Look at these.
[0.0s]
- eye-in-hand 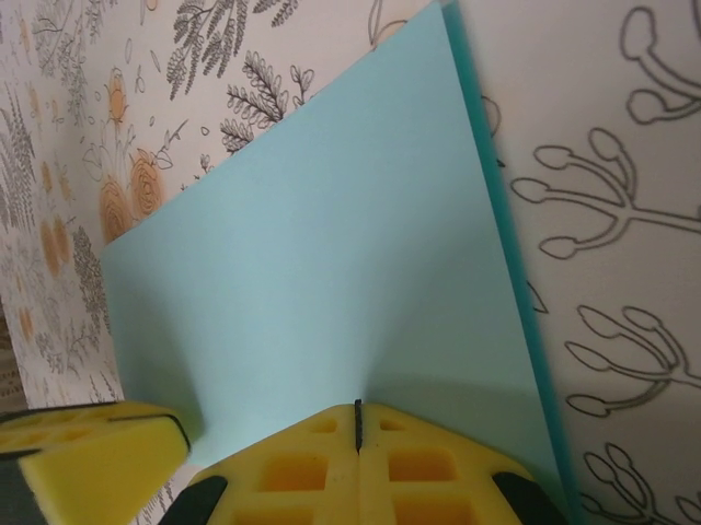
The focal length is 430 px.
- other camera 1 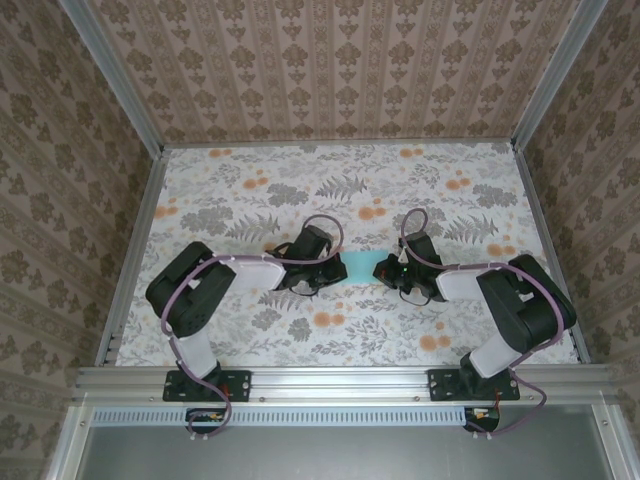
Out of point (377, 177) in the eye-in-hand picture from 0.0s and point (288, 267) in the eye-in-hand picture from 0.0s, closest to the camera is point (377, 177) in the eye-in-hand picture from 0.0s.
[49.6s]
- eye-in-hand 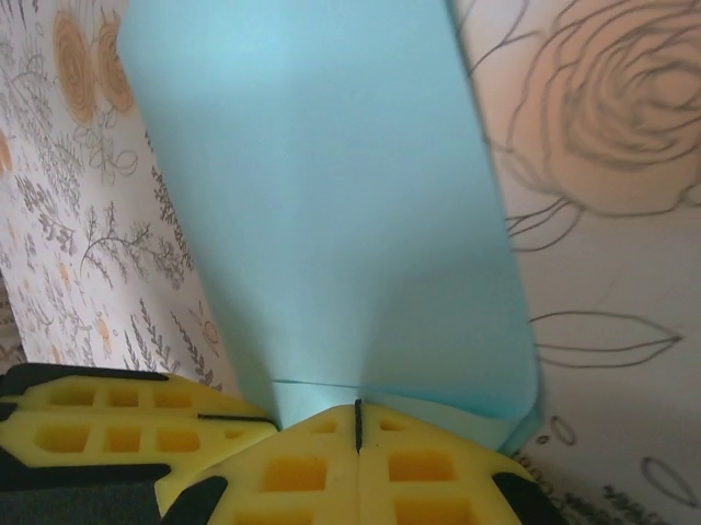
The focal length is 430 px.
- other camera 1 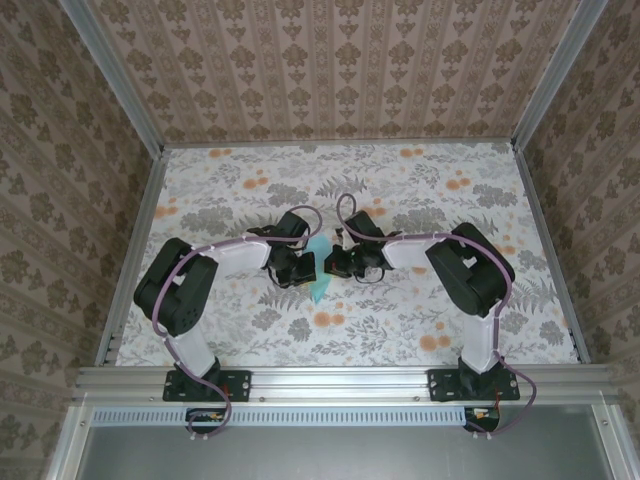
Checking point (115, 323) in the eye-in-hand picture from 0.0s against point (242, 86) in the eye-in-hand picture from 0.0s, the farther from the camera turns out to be point (115, 323) in the eye-in-hand picture from 0.0s.
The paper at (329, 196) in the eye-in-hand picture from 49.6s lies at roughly 8.4 cm from the camera.
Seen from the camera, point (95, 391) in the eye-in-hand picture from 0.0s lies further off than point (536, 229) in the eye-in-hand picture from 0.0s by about 21.0 cm.
